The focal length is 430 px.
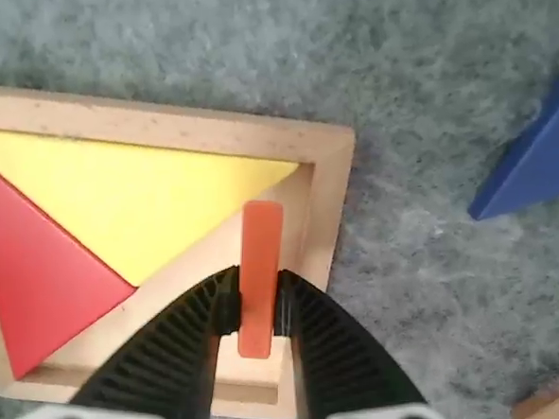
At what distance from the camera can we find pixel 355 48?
0.384ft

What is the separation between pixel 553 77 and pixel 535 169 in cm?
2.5

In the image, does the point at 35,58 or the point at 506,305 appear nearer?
the point at 35,58

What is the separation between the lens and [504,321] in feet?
0.531

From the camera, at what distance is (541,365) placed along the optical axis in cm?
17.2

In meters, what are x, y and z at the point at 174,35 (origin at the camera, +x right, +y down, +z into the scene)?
(-0.029, -0.047, 0.117)

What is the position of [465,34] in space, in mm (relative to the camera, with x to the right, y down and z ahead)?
(49, -46, 114)

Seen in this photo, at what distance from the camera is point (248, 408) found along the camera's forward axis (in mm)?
176

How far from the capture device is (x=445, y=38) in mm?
115

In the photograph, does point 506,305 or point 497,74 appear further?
point 506,305

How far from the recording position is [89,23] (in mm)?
116

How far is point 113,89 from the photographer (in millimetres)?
125

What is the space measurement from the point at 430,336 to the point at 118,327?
0.122 meters

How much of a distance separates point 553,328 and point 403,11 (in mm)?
129

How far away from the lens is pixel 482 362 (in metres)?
0.173

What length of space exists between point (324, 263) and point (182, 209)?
0.163 feet

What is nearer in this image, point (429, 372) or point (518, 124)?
point (518, 124)

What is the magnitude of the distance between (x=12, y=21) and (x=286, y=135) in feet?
0.267

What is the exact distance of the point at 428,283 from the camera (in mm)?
154

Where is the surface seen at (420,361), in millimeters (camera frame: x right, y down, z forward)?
(57, 61, 174)

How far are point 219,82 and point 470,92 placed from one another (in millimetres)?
70
